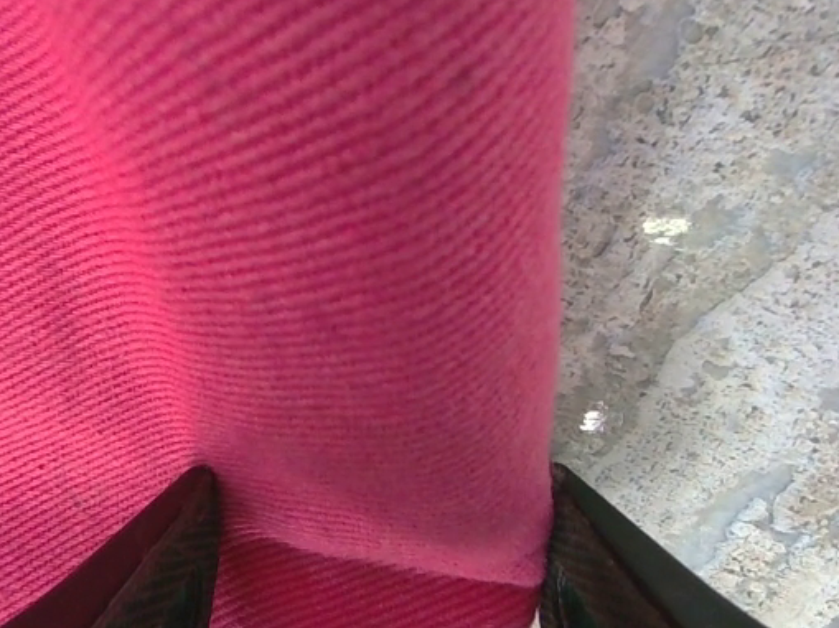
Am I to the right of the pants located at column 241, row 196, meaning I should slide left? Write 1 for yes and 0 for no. 1
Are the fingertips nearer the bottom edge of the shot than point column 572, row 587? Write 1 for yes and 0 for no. 0
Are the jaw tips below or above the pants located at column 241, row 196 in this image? below
